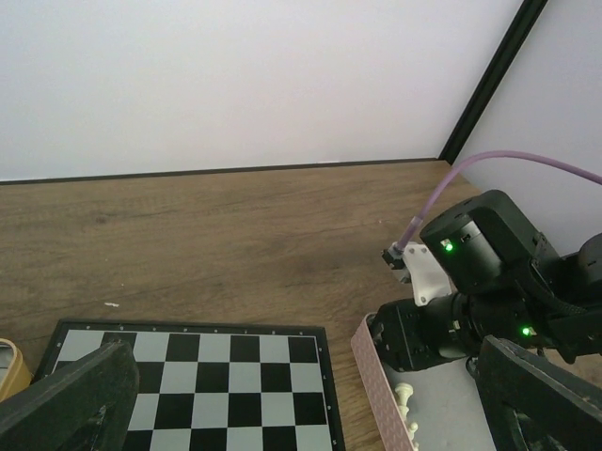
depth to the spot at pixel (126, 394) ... 90 mm
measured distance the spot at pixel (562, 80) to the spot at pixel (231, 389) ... 772 mm
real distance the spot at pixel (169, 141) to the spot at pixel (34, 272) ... 280 mm
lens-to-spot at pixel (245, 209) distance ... 584 mm
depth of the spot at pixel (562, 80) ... 678 mm
